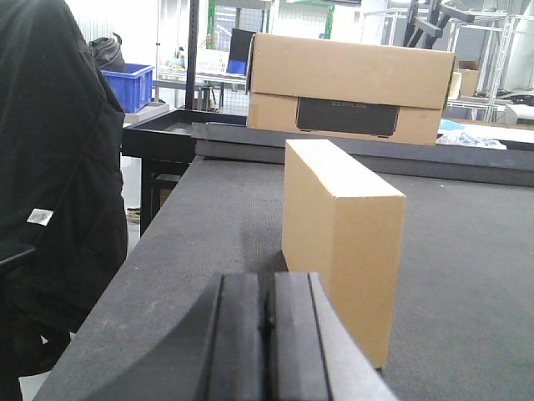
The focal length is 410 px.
Operator: If a box is put right beside the package @ x=360, y=91 on its right-hand side in the picture, is it horizontally closer to the small white label @ x=39, y=216 than the package @ x=360, y=91 is?
Robot: No.
Operator: If the small white label @ x=39, y=216 were mistakenly moved to exactly where the package @ x=360, y=91 is, would it shift to the left or right?
Robot: Right.
Operator: Working up from the photo's lower edge, would the package @ x=360, y=91 be met sooner than the small white label @ x=39, y=216?
Robot: No.
Operator: Sliding a ruler held flat across the picture from its top edge downward, which of the package @ x=360, y=91 or the small white label @ x=39, y=216 does the ruler reach first?
Robot: The package.
